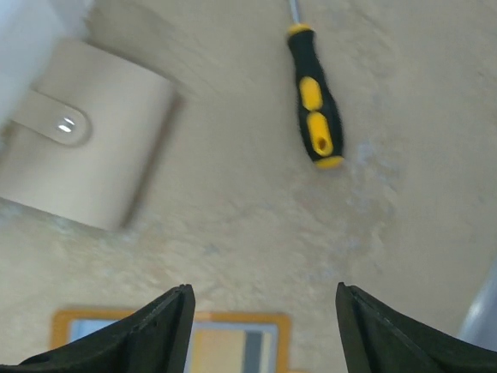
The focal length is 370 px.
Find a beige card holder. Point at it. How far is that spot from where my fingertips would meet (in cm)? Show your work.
Where the fingertips would meet: pixel (265, 277), depth ≈ 14.8 cm
Beige card holder: pixel (93, 111), depth ≈ 22.7 cm
Ahead = object depth - fingertip depth = 22.7 - 14.8 = 7.9 cm
Right of the fingertips ≈ -10.6 cm
Down from the fingertips ≈ -8.7 cm
Distance = √(ahead² + right² + down²) = √(7.9² + (-10.6)² + (-8.7)²) = 15.8 cm
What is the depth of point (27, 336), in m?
0.237
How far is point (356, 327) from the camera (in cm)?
11.3
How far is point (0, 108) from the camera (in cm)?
20.5
